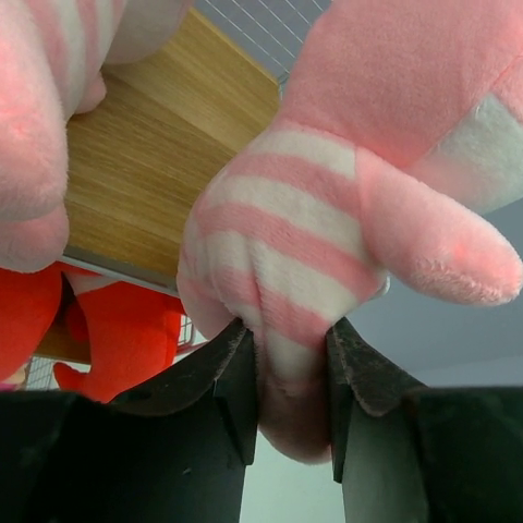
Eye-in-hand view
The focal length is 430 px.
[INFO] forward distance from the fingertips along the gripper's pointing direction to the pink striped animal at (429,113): 15 mm
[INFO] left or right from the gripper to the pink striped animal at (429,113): Right
